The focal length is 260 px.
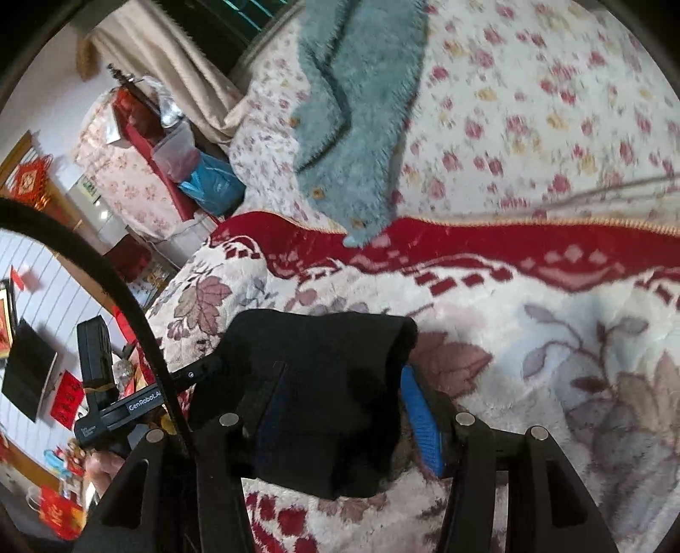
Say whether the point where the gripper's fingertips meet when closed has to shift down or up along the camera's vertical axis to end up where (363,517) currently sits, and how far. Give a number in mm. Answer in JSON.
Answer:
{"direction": "down", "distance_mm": 116}

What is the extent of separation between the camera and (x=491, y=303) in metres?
0.211

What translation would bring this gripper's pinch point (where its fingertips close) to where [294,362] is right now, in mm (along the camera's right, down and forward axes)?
(-38, 12, 71)

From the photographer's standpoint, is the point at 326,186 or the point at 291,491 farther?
the point at 326,186

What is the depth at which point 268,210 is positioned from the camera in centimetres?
64.6

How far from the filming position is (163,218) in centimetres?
122.0

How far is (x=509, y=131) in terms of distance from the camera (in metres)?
0.230

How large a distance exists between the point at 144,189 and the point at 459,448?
1.691 metres

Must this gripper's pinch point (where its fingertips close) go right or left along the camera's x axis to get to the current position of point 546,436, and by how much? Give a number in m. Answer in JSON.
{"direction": "right", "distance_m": 0.065}

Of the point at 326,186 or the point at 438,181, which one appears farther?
the point at 326,186

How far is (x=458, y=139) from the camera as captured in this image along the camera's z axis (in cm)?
28.6

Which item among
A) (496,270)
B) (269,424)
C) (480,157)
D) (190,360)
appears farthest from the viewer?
(190,360)

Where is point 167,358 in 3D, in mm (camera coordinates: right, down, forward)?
(-371, 121, 456)

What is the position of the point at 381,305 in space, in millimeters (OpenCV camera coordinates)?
(43, 4, 289)

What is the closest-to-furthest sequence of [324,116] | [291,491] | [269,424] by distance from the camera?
[269,424]
[291,491]
[324,116]

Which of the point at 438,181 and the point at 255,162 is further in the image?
the point at 255,162

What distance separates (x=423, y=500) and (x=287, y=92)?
71.6 centimetres

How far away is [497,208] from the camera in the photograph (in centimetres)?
29.6

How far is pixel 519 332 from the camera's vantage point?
17.4cm

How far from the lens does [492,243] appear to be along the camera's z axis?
276 mm

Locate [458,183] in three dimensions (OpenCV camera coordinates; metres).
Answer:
(0.165, -0.167, 0.317)

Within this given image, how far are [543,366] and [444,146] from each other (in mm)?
312

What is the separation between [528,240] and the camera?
0.244m

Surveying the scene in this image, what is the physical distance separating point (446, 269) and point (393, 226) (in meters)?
0.143

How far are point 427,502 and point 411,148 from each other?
1.397 ft

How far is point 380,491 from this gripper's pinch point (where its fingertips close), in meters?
0.101
